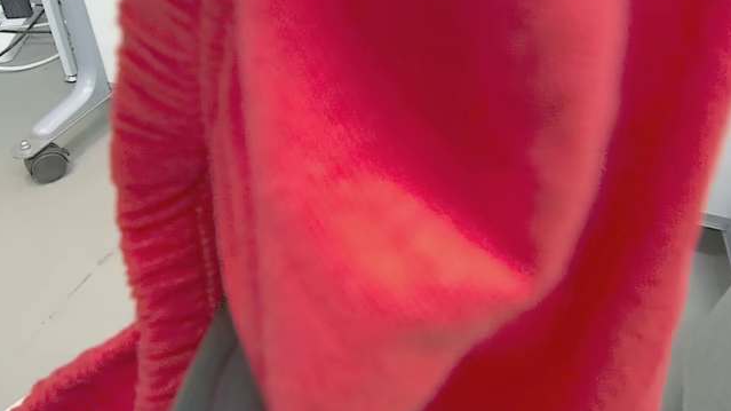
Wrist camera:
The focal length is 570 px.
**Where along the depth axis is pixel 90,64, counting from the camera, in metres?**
Around 0.854 metres.

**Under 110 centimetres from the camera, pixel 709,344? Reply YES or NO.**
YES.

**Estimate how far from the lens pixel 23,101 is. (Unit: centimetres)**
96.9 centimetres, roughly.

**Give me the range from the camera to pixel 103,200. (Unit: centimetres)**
That's 78.6 centimetres.

